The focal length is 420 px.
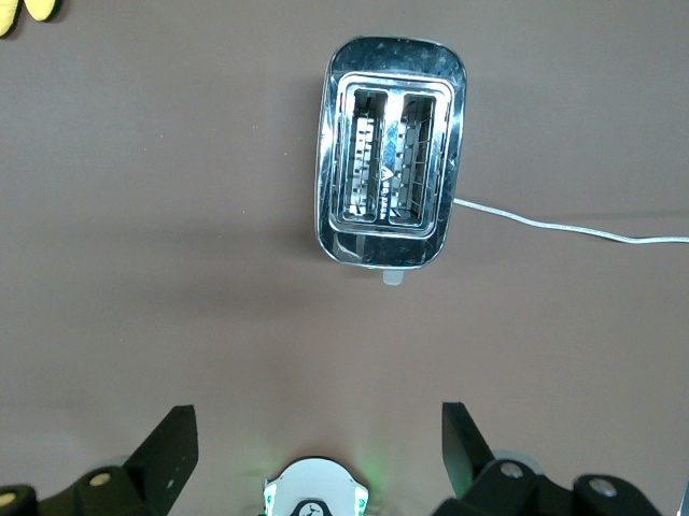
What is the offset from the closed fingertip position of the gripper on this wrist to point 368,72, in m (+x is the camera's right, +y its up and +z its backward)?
(0.033, 0.253, -0.263)

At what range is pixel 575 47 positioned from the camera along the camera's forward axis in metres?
0.584

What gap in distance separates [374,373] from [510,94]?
0.486 m

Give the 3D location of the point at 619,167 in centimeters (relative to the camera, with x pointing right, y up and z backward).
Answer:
(41.0, 14.0, -62.2)

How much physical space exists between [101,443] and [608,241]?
0.931 meters

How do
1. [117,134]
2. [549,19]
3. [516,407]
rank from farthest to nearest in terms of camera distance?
[516,407] → [117,134] → [549,19]

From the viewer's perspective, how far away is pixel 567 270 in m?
0.660

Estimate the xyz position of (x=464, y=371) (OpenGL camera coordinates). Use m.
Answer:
(0.199, -0.189, -0.704)

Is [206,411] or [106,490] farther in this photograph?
[206,411]

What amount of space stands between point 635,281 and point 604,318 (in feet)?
0.251

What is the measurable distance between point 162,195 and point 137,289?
0.536 feet

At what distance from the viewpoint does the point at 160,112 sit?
0.610 m

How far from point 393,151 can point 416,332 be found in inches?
13.57

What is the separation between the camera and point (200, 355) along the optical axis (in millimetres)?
701

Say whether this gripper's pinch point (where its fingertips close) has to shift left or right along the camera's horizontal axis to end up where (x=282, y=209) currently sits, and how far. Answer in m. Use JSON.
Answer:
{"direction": "left", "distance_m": 0.088}

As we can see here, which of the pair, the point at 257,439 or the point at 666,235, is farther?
the point at 257,439

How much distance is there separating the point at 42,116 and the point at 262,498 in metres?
0.737

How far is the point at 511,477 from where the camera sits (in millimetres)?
101

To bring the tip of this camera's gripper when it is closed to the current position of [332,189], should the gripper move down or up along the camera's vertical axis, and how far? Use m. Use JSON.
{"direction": "up", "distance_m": 0.137}

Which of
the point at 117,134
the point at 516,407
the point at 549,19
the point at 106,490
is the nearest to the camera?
the point at 106,490

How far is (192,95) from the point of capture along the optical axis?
23.77 inches

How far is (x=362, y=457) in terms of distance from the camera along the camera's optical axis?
2.448ft

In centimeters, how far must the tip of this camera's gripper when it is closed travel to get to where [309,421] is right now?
61.2

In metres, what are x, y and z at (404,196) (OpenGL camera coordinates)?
(0.065, 0.073, -0.479)

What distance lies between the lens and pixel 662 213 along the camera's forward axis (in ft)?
2.091

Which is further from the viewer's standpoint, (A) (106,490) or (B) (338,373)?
(B) (338,373)

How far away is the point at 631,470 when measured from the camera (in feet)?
2.450
